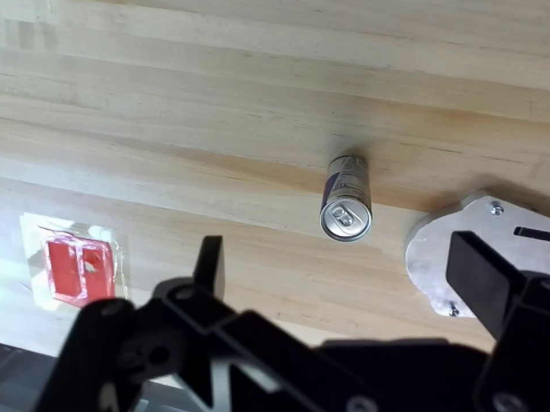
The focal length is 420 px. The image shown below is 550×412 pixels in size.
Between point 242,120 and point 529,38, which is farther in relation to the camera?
point 242,120

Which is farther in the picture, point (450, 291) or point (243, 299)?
point (243, 299)

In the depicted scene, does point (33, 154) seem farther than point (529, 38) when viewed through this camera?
Yes

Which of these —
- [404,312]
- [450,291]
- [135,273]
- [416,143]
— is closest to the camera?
[416,143]

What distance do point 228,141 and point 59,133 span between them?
0.862 feet

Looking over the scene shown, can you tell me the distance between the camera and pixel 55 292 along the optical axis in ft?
2.489

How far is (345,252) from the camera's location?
0.608 metres

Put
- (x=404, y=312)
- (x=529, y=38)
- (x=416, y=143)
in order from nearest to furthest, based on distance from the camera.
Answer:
(x=529, y=38) < (x=416, y=143) < (x=404, y=312)

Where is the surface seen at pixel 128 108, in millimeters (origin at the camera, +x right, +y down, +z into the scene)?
(-204, -135, 574)

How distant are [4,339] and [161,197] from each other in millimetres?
535

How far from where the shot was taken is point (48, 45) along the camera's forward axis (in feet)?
1.824

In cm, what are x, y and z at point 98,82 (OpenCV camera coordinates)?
(-24.2, -16.9, 56.6)

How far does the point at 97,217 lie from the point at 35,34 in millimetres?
276

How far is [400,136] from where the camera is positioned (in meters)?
0.523

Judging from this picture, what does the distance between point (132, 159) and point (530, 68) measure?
510mm

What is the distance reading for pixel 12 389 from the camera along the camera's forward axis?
1632 millimetres

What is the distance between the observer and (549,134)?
1.610 feet

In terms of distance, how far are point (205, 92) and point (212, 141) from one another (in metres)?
0.066

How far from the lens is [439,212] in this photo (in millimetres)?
551

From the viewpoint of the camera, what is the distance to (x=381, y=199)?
563 millimetres

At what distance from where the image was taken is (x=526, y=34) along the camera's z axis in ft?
1.486

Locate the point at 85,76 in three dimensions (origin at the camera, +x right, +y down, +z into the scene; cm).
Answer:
(-25.9, -17.8, 56.6)

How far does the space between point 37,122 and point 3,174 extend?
12.7 cm
